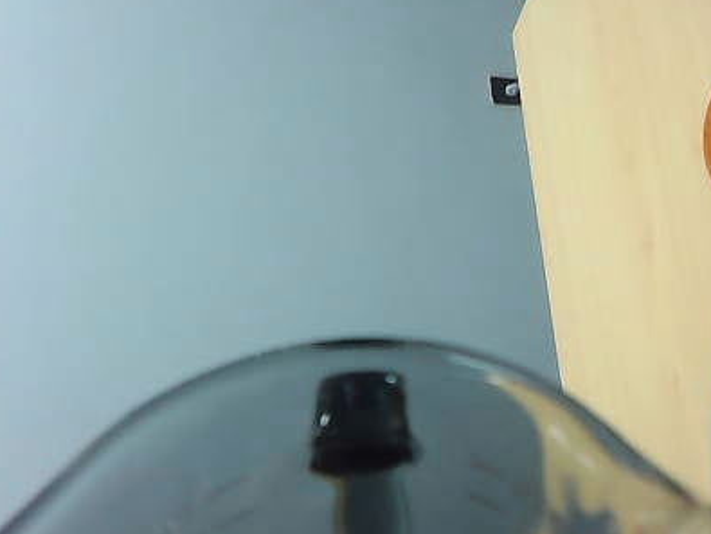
| range to the spot at pixel (128,344) | 1.69 m |
| range to the spot at pixel (657,236) | 0.51 m |
| range to the spot at pixel (423,119) | 2.07 m |
| range to the spot at pixel (459,92) | 2.13 m |
| range to the spot at pixel (684,115) | 0.48 m |
